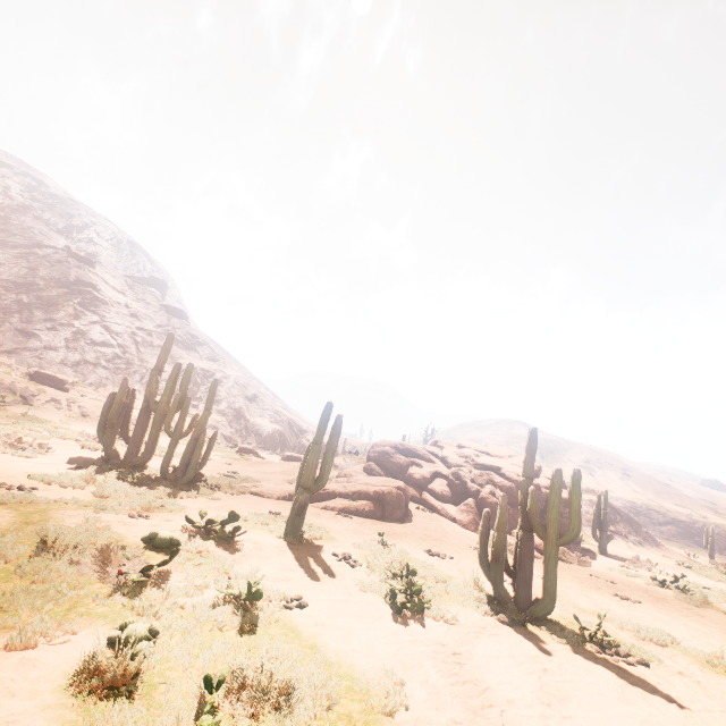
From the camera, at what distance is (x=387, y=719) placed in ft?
11.5

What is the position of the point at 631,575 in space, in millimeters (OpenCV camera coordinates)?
(10826, 8583, 14648)

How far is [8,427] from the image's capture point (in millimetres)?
16719

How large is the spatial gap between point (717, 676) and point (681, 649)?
42.3 inches

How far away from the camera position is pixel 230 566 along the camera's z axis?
6238mm

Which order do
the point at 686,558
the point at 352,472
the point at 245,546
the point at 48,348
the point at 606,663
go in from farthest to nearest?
the point at 48,348 → the point at 686,558 → the point at 352,472 → the point at 245,546 → the point at 606,663

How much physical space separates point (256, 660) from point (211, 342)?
73522 mm

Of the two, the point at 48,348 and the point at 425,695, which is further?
the point at 48,348

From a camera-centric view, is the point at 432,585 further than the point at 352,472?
No

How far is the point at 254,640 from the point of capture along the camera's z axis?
4.34 meters

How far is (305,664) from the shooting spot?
13.5 ft

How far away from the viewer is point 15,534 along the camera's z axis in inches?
216

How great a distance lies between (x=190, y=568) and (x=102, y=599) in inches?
65.8

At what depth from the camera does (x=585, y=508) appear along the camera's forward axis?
31.1 m

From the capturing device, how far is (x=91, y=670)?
3.21 metres

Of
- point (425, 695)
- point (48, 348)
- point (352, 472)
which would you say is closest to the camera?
point (425, 695)

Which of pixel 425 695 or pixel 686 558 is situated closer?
pixel 425 695

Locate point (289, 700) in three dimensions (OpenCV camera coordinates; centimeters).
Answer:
(-67, 310, 334)

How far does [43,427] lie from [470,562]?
21060 mm

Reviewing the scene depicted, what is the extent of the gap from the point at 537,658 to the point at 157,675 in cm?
540

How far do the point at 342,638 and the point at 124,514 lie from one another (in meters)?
5.57

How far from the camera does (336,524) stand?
11961 mm

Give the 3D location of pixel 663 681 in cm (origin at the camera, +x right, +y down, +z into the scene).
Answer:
(480, 509, 580)
